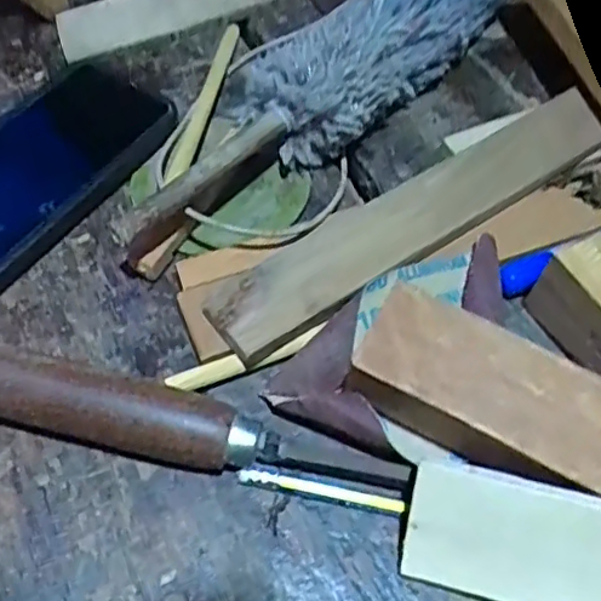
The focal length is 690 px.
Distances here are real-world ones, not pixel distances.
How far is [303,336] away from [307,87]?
0.442 ft

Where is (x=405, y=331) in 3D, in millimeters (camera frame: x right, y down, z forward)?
(45, 13, 297)

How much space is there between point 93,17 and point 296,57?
175 millimetres

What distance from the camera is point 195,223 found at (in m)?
0.367

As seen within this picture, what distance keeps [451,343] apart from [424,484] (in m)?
0.059

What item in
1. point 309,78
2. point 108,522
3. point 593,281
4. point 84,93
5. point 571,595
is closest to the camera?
point 571,595

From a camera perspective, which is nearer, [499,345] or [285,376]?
[499,345]

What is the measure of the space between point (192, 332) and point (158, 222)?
0.188 ft

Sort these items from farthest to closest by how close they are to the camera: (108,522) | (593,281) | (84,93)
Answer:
1. (84,93)
2. (593,281)
3. (108,522)

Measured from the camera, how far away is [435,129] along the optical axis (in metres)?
0.431

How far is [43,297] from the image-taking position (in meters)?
0.347

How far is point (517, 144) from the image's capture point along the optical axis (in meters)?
0.391

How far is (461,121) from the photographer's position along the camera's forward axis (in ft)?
1.423

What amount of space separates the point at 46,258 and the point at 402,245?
18.6 centimetres

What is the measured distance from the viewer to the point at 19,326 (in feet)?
1.114

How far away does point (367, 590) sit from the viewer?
0.284 m

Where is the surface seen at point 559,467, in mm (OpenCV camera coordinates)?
(100, 64, 271)

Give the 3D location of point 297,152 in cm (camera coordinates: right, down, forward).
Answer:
(-0.2, -8.2, 38.6)

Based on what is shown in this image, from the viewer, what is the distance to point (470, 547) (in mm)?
274

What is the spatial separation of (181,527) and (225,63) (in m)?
0.287

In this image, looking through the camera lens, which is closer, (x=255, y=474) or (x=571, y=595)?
(x=571, y=595)

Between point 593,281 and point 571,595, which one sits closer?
point 571,595

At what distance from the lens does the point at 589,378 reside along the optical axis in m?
0.288
